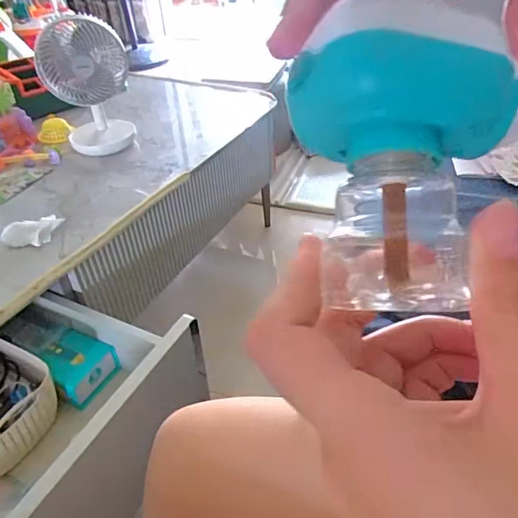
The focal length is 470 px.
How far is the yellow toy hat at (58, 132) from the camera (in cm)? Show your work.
Opposite edges: (39, 130), (72, 130)
Actual size ~ 7.4 cm
Apparent size = 72 - 39 = 33 px
Distance = focal length * actual size / apparent size = 470 * 7.4 / 33 = 105.4 cm
